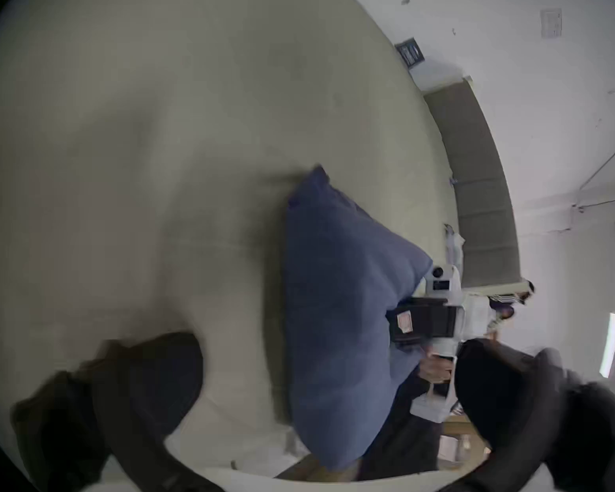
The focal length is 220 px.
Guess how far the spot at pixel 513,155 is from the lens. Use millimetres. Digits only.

1473

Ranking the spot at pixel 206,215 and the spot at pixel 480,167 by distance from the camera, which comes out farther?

spot at pixel 480,167

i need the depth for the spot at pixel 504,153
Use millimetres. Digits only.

1487

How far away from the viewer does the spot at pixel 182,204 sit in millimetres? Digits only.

113

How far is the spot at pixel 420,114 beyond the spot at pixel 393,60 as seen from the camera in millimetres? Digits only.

103

